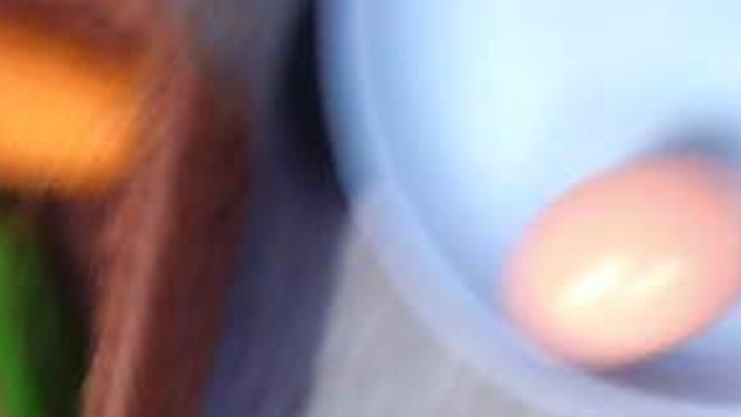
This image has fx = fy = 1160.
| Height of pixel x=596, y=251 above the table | 5 cm |
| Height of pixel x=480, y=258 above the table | 2 cm |
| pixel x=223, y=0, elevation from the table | 0 cm |
